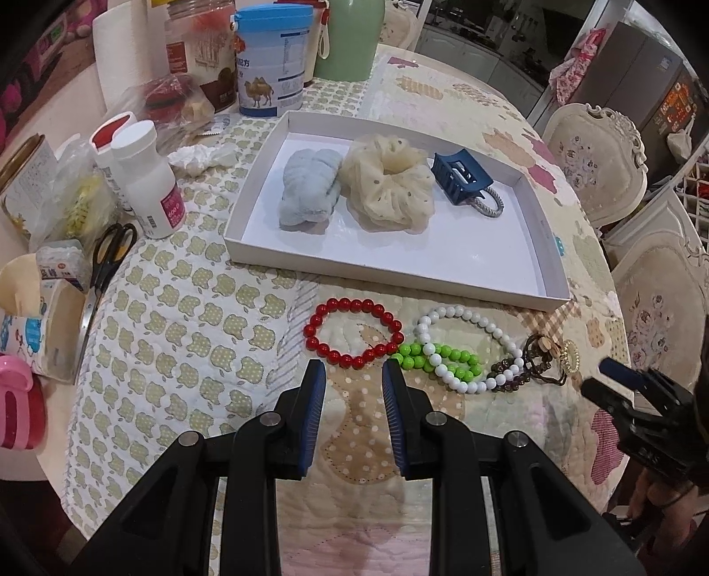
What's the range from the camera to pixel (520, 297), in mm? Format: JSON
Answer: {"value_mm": 217}
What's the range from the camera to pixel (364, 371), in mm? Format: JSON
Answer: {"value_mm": 195}
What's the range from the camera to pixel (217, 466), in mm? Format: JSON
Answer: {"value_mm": 62}
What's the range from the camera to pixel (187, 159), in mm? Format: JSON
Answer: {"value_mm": 220}
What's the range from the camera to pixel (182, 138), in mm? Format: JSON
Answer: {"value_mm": 248}
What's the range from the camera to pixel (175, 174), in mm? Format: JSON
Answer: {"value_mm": 239}
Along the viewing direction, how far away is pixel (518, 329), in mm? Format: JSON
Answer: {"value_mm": 234}
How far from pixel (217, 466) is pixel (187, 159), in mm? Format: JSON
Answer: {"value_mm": 285}
